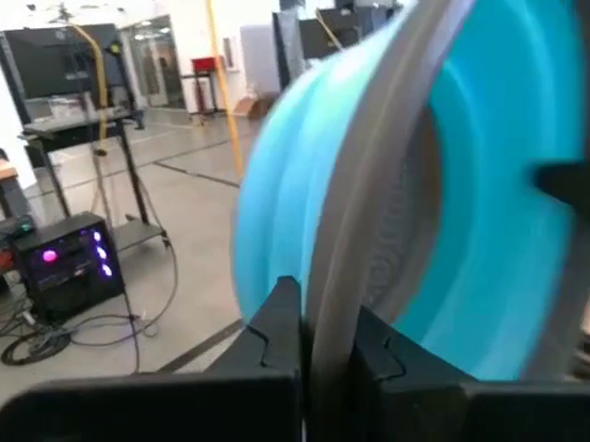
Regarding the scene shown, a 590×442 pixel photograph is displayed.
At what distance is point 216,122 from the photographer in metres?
6.82

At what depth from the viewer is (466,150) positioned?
19.3cm

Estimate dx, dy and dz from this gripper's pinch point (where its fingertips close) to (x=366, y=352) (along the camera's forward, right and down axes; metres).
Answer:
(-0.043, 0.008, 0.002)

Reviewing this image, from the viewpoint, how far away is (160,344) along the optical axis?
1.90 m

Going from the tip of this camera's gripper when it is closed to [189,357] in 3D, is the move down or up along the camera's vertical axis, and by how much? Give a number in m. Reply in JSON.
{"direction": "down", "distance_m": 0.612}

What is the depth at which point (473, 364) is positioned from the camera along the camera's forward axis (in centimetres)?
18.4

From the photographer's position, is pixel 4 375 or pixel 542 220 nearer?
pixel 542 220

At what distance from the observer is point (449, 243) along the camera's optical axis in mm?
202

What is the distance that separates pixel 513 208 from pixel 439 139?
0.05 meters

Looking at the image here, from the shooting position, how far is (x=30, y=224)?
2127 millimetres

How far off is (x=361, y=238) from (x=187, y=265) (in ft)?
8.68

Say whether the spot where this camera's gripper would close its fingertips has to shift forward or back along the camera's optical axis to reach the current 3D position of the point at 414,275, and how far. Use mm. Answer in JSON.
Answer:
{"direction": "forward", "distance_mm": 88}

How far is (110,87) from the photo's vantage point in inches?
90.51

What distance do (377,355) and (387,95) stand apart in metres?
0.05

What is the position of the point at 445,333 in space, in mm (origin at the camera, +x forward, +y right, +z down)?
(191, 71, 53)

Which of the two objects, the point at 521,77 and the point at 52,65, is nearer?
the point at 521,77

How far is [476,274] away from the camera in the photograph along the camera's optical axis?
0.20 meters

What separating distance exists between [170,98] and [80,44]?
4.39m

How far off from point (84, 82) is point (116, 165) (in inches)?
77.39

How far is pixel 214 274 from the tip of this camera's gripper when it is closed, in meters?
2.44

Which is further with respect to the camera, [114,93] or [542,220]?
[114,93]

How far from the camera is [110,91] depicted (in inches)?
90.77

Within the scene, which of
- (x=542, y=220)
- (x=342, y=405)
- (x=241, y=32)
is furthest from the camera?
(x=241, y=32)

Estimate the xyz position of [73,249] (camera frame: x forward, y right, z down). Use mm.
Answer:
(2151, -1245, 162)

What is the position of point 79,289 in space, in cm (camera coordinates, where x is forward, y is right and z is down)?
(220.8, -124.3, 39.2)

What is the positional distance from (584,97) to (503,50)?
42mm

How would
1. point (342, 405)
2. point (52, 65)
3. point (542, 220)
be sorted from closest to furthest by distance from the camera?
1. point (342, 405)
2. point (542, 220)
3. point (52, 65)
